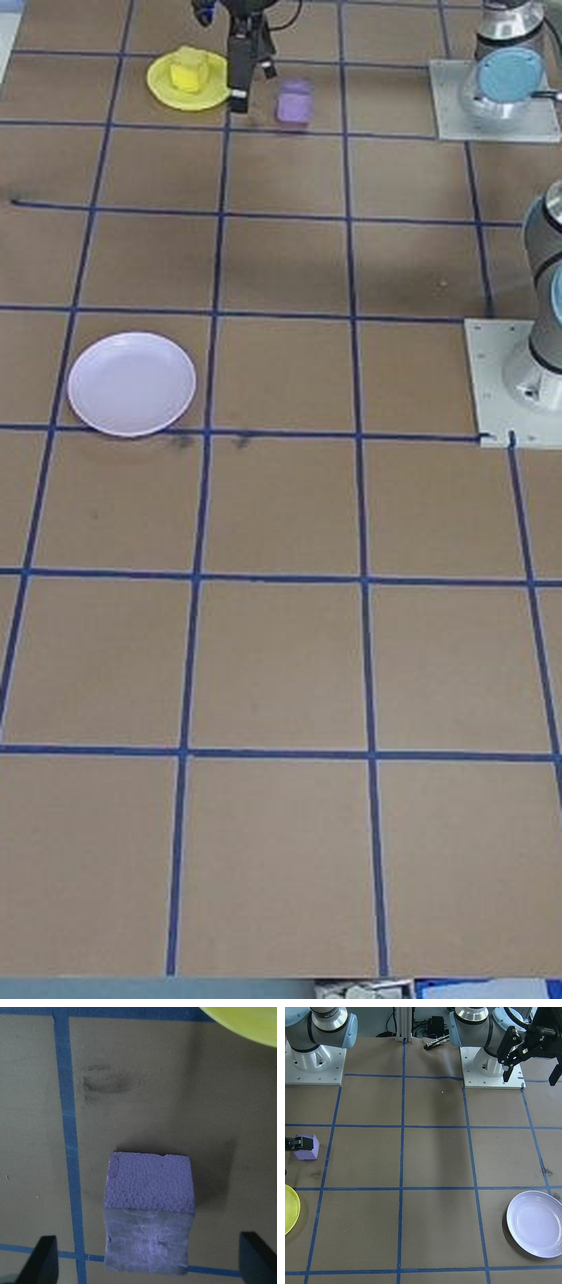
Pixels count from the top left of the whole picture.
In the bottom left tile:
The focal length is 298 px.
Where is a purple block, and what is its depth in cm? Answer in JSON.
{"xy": [151, 1220], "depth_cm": 18.0}
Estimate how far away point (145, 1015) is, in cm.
17.7
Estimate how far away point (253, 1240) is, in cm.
13.3
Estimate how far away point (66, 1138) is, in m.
0.23
